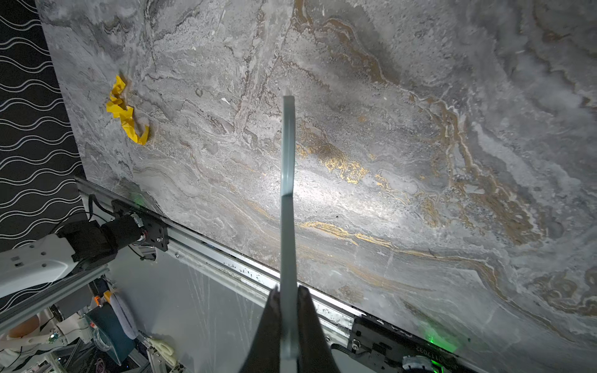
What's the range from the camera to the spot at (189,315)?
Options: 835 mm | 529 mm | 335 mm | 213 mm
529 mm
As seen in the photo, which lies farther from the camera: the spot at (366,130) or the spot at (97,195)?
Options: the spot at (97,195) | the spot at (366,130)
the spot at (97,195)
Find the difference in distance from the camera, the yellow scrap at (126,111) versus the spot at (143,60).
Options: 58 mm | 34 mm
58 mm
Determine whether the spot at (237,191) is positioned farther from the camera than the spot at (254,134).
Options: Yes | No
Yes
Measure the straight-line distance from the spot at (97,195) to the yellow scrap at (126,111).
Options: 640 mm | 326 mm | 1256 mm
326 mm
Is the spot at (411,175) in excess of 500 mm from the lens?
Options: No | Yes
No
